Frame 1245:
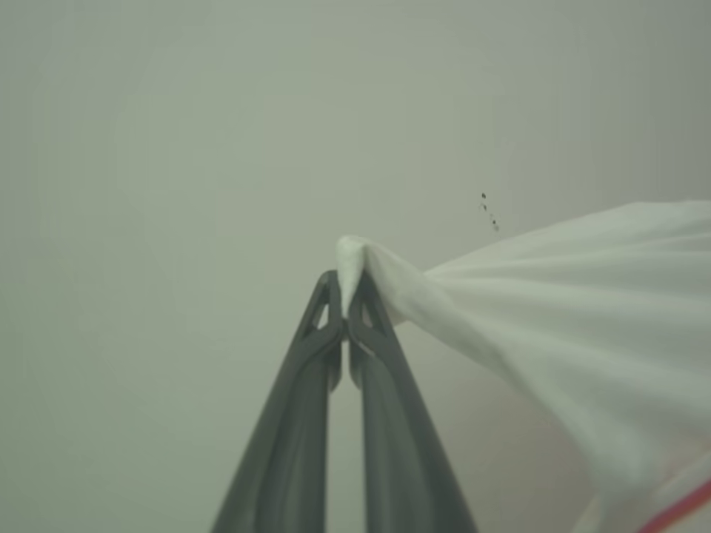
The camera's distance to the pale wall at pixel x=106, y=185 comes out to 0.439 meters.
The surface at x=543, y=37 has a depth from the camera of 0.478 meters.
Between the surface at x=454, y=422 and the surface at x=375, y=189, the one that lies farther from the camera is the surface at x=375, y=189.
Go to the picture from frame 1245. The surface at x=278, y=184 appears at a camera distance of 0.449 meters.
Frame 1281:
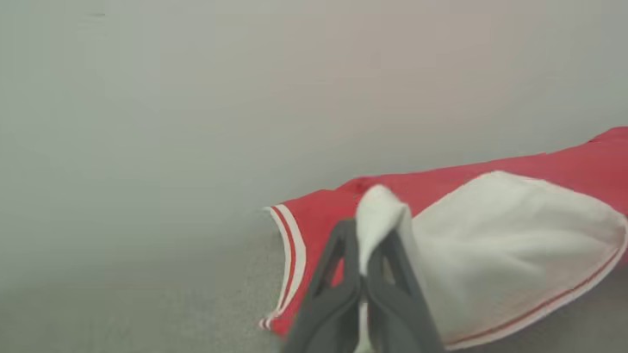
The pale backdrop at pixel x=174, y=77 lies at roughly 0.460 meters from the camera.
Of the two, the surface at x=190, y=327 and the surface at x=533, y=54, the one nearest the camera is the surface at x=190, y=327.
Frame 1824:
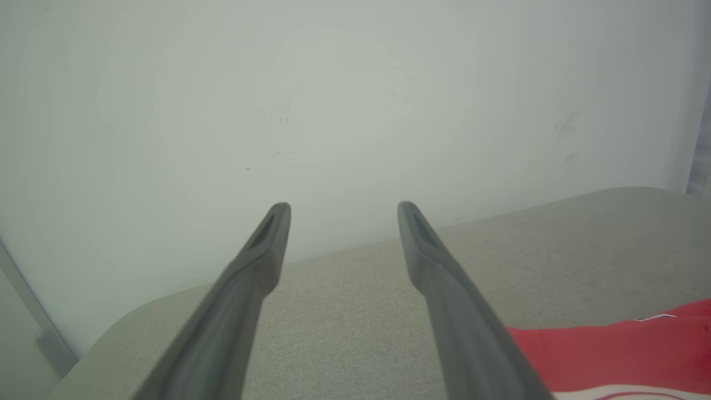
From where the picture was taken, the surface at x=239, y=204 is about 0.645 meters away.
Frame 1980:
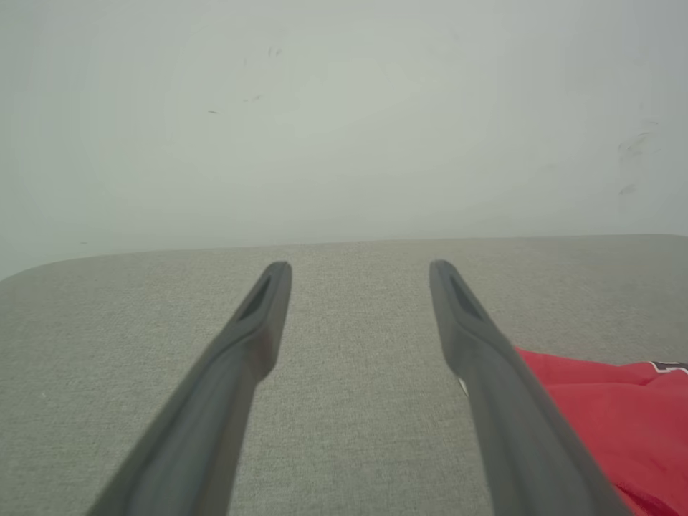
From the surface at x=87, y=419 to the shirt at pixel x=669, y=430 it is 0.380 meters.
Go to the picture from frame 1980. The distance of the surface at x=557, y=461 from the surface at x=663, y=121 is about 0.937 meters.
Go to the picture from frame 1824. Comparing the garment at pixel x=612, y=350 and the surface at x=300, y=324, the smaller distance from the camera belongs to the garment at pixel x=612, y=350.
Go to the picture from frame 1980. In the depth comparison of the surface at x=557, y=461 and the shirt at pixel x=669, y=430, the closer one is the surface at x=557, y=461.
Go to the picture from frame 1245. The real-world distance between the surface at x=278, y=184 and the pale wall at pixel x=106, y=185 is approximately 0.209 meters.
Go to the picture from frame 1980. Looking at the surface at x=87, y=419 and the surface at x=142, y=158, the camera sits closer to the surface at x=87, y=419.
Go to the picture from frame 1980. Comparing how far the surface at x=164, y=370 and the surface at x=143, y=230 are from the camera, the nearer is the surface at x=164, y=370.
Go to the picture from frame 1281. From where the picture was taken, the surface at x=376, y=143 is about 0.511 meters away.
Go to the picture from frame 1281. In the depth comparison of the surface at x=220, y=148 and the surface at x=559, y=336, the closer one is the surface at x=559, y=336.
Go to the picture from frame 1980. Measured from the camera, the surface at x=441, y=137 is 0.639 meters away.
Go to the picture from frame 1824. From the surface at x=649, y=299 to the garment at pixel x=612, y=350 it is 0.106 meters.
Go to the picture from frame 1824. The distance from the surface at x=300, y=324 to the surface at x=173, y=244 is 0.481 meters.
